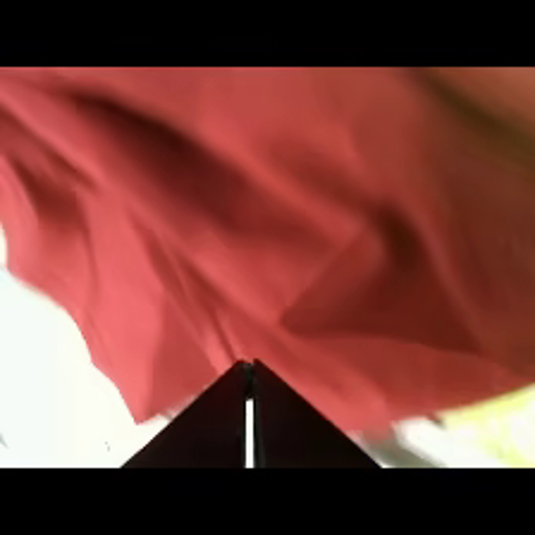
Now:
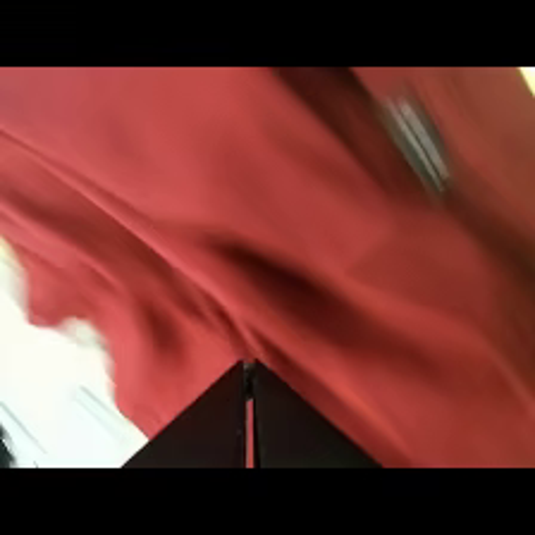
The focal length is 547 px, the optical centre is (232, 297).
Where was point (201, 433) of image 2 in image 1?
on the gripper
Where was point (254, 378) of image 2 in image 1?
on the gripper
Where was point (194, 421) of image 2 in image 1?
on the gripper
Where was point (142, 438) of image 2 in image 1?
[63, 313]
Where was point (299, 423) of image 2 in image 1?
on the gripper
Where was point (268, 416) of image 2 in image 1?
on the gripper
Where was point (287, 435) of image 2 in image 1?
on the gripper
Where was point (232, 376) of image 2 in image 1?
on the gripper
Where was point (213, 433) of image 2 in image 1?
on the gripper
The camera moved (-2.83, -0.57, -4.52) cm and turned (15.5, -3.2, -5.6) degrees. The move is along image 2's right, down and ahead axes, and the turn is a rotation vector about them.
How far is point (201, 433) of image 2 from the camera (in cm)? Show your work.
In image 1: it moves with the camera, so can't triangulate
Estimated depth ≈ 11.8 cm
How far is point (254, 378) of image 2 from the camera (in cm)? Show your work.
In image 1: it moves with the camera, so can't triangulate
Estimated depth ≈ 14.8 cm
